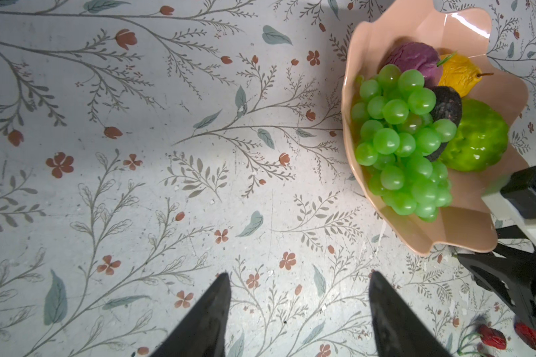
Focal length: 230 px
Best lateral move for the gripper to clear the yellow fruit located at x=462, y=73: left.
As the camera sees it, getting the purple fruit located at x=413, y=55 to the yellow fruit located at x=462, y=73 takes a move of 5.8 cm right, 1.2 cm down and 1.3 cm forward.
